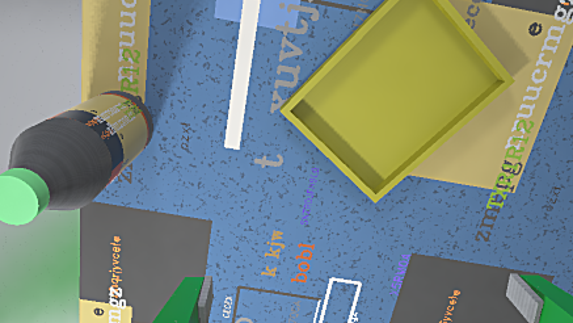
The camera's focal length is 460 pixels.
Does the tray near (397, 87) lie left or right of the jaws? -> Right
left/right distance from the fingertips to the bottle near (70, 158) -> Left by 15.5cm
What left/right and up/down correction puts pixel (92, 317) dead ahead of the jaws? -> Left by 22.7cm and down by 22.7cm
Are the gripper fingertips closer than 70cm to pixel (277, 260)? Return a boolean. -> True
